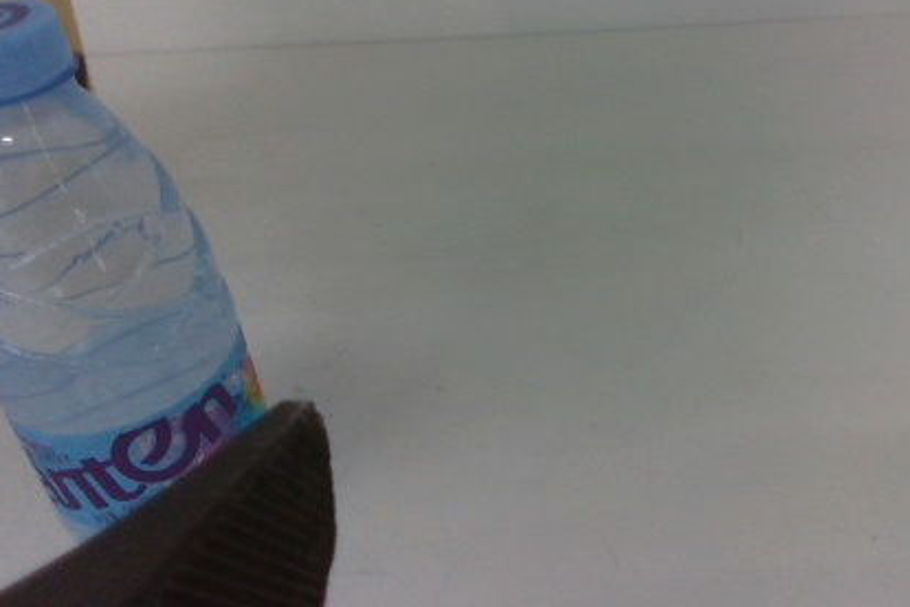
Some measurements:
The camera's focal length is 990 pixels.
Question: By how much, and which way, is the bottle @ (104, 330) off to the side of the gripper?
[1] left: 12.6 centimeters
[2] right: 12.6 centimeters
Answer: 1

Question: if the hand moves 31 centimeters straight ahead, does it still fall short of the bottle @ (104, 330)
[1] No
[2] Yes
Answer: 1

